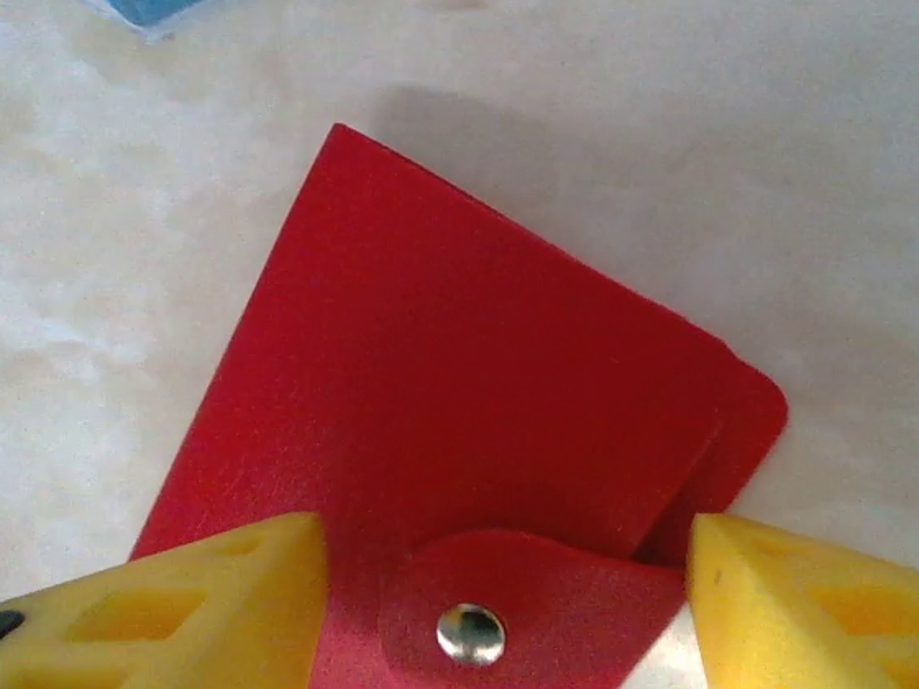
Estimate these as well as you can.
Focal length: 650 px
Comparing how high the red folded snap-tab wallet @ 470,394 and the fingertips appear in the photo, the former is higher.
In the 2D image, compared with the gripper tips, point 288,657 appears lower.
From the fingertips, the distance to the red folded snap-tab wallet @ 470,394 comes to 2 cm.
